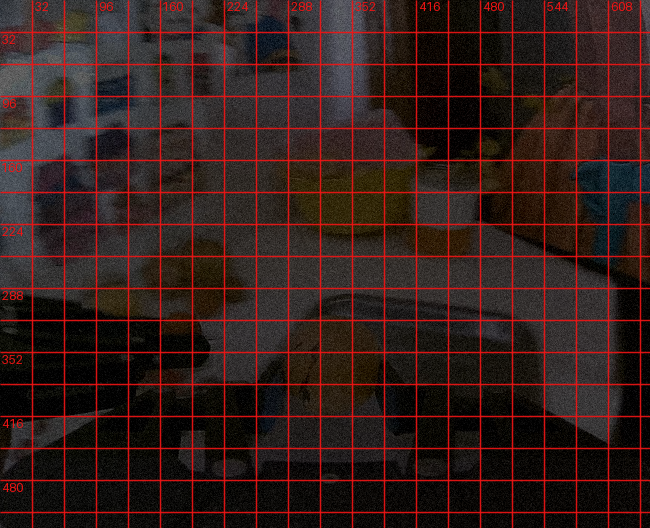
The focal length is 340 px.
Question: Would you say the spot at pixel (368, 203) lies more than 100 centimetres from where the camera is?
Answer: No

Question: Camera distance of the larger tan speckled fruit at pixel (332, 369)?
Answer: 11.6 centimetres

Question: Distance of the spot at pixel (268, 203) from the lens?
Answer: 51.0 centimetres

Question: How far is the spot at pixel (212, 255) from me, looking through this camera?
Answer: 35.9 centimetres

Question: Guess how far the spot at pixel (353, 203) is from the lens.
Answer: 41.1 centimetres

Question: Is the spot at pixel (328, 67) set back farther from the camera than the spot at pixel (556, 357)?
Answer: Yes

